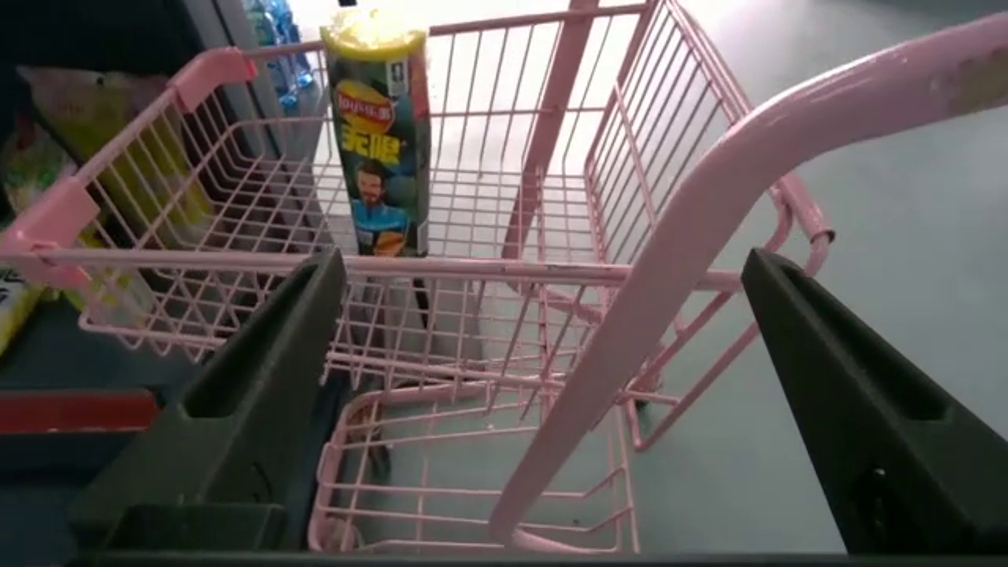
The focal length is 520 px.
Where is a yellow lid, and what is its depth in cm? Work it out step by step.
Position in the image: (366, 33)
Edge pixels: (322, 34), (426, 34)
Apparent size = 426 - 322 = 104 px
Actual size ≈ 6.5 cm
Distance = focal length * actual size / apparent size = 520 * 6.5 / 104 = 32.5 cm
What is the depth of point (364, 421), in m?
0.94
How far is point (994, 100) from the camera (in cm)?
15.4
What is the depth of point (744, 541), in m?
0.88
